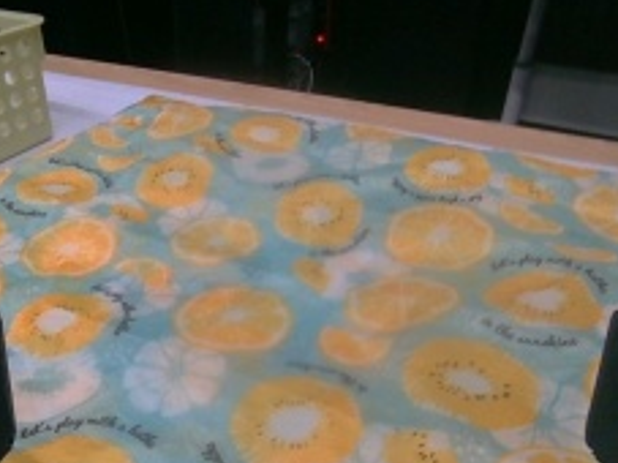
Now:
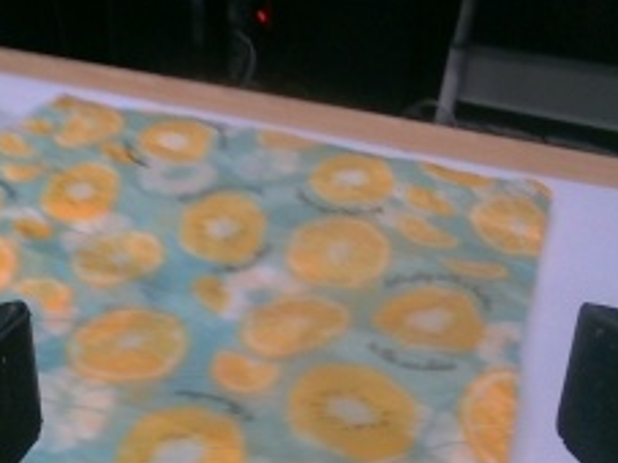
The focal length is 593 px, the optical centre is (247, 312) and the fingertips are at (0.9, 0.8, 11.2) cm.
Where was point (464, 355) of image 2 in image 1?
[583, 333]
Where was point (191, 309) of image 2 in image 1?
[293, 288]
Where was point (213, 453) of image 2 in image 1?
[330, 420]
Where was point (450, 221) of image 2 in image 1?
[553, 210]
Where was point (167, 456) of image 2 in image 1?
[283, 421]
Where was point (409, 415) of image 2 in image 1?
[532, 388]
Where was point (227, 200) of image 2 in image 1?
[322, 188]
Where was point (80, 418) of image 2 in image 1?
[192, 384]
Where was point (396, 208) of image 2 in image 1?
[495, 196]
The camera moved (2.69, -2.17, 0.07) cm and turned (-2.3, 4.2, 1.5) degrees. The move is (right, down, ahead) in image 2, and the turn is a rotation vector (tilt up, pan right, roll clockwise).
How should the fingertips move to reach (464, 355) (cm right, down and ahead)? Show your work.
In image 1: (583, 333)
Lens distortion: small
Corrected for the turn = (583, 333) rotated by (2.3, -4.2, -1.5) degrees = (528, 301)
Shift in x = 528 − 464 = 64 px
Pixels from centre = 528 − 247 = 281 px
Depth = (focal length × move right − pixels from centre × move ahead) ÷ shift = (593 × 2.69 − 281 × 0.07) ÷ 64 = (1595.17 − 19.67) ÷ 64 = 1575.5 ÷ 64 = 24.6 cm
Right of the camera = (x − centre x) × depth ÷ focal length = (464 − 247) × 24.6 ÷ 593 = 9.0 cm
Down from the camera = (y − centre y) × depth ÷ focal length = (355 − 312) × 24.6 ÷ 593 = 1.8 cm
Offset = (right, down, depth) − fingertips = (9.0, 1.8, 24.6) − (0.9, 0.8, 11.2) = (8.1, 1.0, 13.4) cm
Between the fingers? no
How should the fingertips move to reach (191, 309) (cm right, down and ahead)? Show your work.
In image 1: (293, 288)
Lens distortion: small
Corrected for the turn = (293, 288) rotated by (2.3, -4.2, -1.5) degrees = (249, 264)
Shift in x = 249 − 191 = 58 px
Pixels from centre = 249 − 247 = 2 px
Depth = (focal length × move right − pixels from centre × move ahead) ÷ shift = (593 × 2.69 − 2 × 0.07) ÷ 58 = (1595.17 − 0.14) ÷ 58 = 1595.03 ÷ 58 = 27.5 cm
Right of the camera = (x − centre x) × depth ÷ focal length = (191 − 247) × 27.5 ÷ 593 = -2.6 cm
Down from the camera = (y − centre y) × depth ÷ focal length = (309 − 312) × 27.5 ÷ 593 = -0.1 cm
Offset = (right, down, depth) − fingertips = (-2.6, -0.1, 27.5) − (0.9, 0.8, 11.2) = (-3.5, -0.9, 16.3) cm
Between the fingers? no
